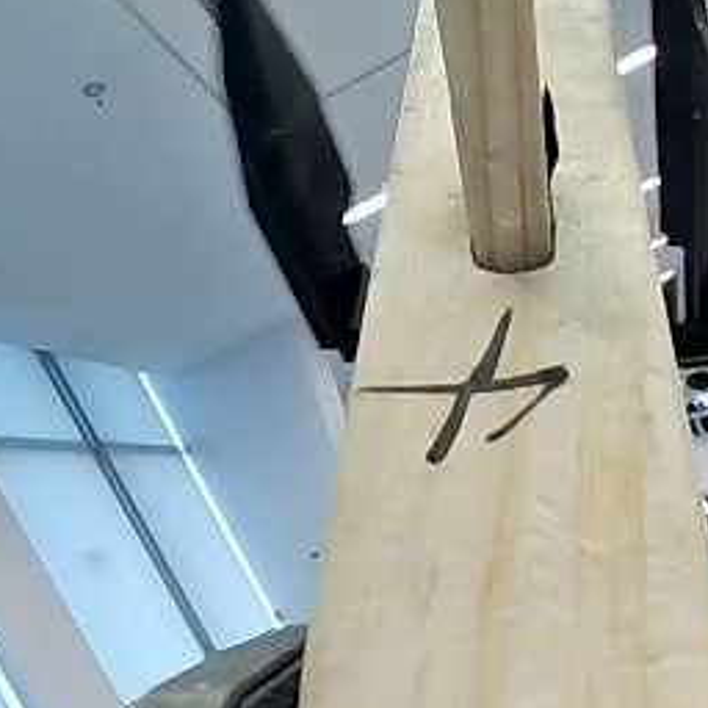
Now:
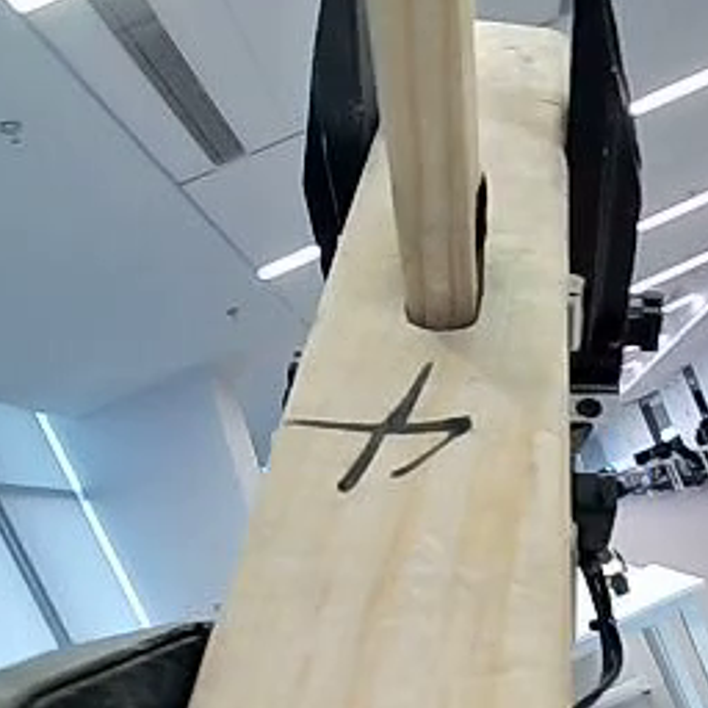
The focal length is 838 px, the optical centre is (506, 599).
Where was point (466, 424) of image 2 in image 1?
moved
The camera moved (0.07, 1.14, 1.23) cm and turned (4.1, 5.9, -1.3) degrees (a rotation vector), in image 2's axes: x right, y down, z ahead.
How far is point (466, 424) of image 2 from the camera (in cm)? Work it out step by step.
In image 1: it moved, so can't triangulate
Depth ≈ 11.8 cm
